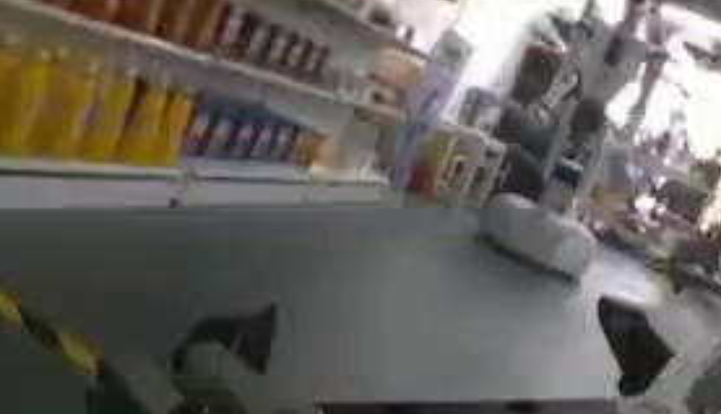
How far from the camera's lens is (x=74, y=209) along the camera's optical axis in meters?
2.120

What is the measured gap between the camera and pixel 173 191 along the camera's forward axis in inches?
100.99

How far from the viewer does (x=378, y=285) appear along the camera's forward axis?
279.6 cm

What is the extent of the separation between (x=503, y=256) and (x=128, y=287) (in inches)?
126.43

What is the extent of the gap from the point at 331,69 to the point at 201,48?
4.181 ft

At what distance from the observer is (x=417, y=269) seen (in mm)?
3305

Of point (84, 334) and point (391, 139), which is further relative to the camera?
point (391, 139)

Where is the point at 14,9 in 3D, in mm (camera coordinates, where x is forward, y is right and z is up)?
(1738, -696, 399)

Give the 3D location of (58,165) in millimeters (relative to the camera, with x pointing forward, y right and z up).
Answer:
(1973, -677, 97)

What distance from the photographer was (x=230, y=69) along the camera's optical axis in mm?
2593

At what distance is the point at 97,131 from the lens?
2.084m

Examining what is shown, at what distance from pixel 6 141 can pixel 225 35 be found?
3.008 feet

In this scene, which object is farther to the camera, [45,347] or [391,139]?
[391,139]

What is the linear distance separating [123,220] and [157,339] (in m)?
0.750

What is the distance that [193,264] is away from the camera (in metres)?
2.104

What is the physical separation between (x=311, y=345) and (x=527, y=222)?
3249 mm

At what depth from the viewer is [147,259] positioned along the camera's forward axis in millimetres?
1985

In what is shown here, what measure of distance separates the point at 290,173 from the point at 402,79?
149.7 centimetres

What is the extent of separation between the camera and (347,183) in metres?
4.001

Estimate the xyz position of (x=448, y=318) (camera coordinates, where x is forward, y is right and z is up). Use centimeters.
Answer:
(278.3, 28.4, -35.1)
